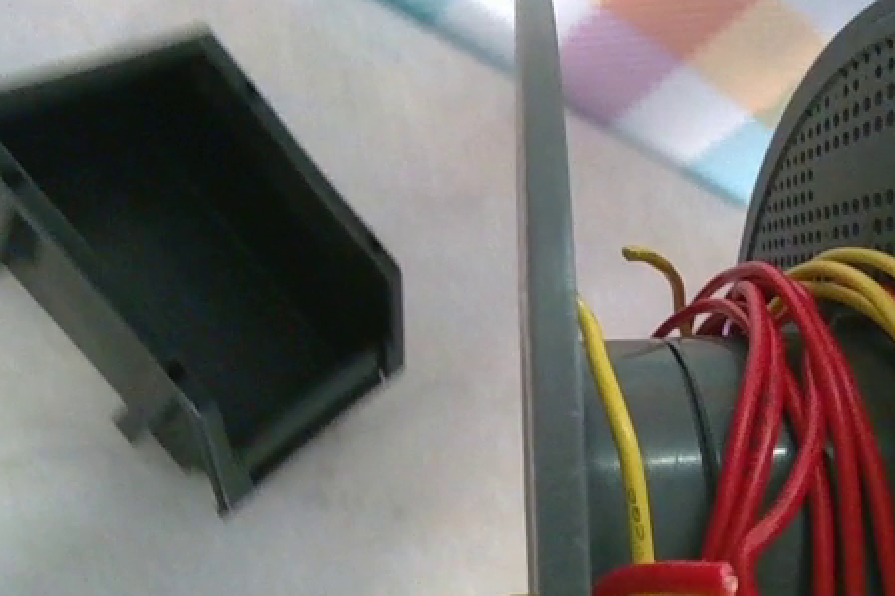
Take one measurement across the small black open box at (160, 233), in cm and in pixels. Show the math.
True span ≈ 18.1 cm
Endpoints: (36, 79), (318, 430)
Apparent span = √((318 - 36)² + (430 - 79)²) = 450 px
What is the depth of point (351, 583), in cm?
38.7
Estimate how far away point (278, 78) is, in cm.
46.8
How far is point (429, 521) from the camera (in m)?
0.427
